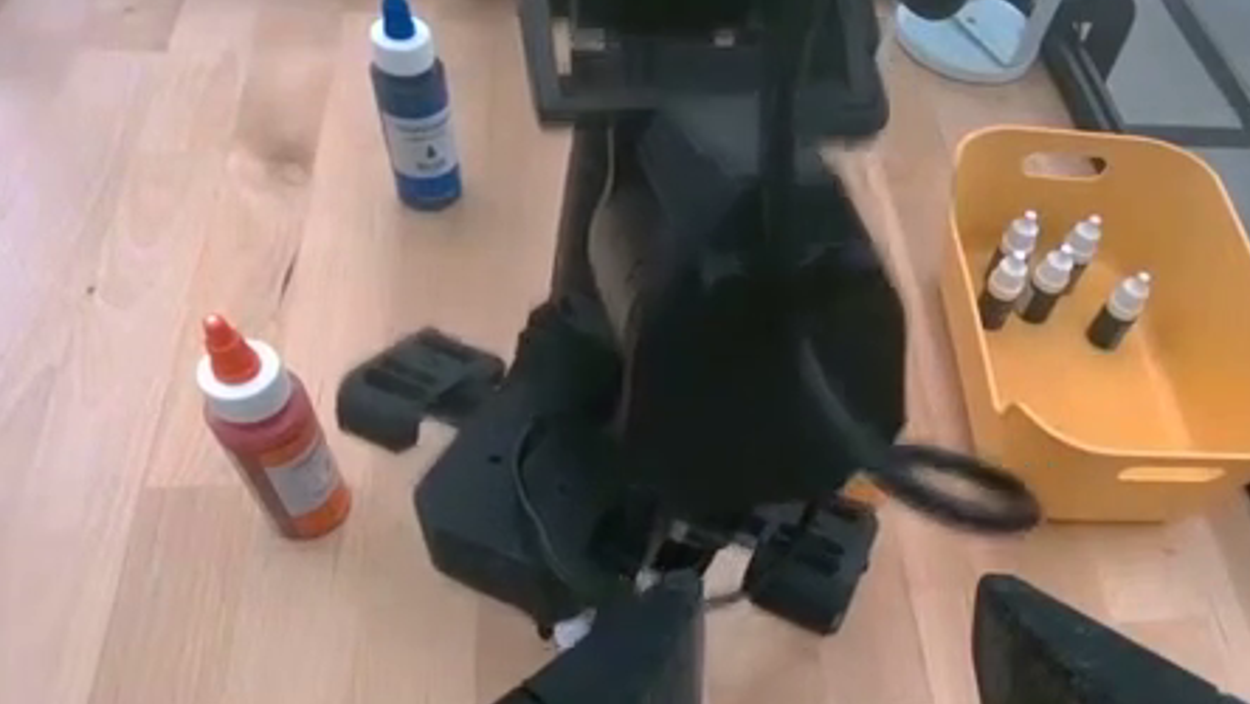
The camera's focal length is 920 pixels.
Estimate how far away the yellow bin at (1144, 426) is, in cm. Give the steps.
Real size ≈ 21.5 cm
Edge pixels: (1009, 126), (1193, 510)
Size in the image = √((1193 − 1009)² + (510 − 126)²) = 426 px
Distance = focal length × real size / size in the image = 920 × 21.5 / 426 = 46.4 cm
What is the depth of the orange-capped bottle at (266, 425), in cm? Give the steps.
Real size ≈ 3.3 cm
Edge pixels: (229, 451), (308, 398)
Size in the image = √((308 − 229)² + (451 − 398)²) = 95 px
Distance = focal length × real size / size in the image = 920 × 3.3 / 95 = 32.0 cm
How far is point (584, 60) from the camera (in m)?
0.203
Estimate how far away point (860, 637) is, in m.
0.396
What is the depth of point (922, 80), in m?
0.623
